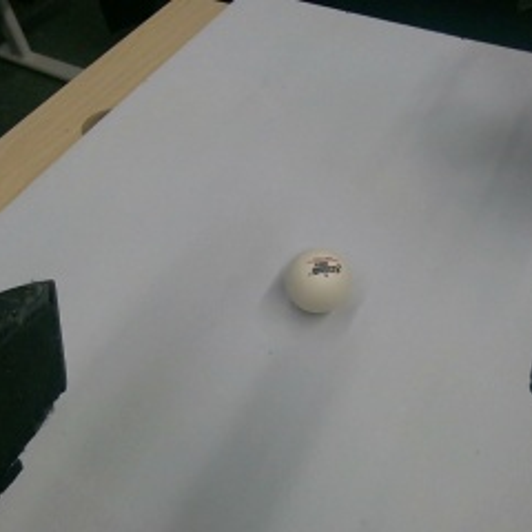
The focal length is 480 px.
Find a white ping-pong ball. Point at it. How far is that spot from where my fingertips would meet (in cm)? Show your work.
Where the fingertips would meet: pixel (296, 298), depth ≈ 11.4 cm
White ping-pong ball: pixel (318, 271), depth ≈ 28.6 cm
Ahead = object depth - fingertip depth = 28.6 - 11.4 = 17.2 cm
Right of the fingertips ≈ 2.8 cm
Down from the fingertips ≈ -0.4 cm
Distance = √(ahead² + right² + down²) = √(17.2² + 2.8² + (-0.4)²) = 17.4 cm
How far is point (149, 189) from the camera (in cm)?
38.6
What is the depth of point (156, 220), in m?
0.37
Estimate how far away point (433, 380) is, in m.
0.29
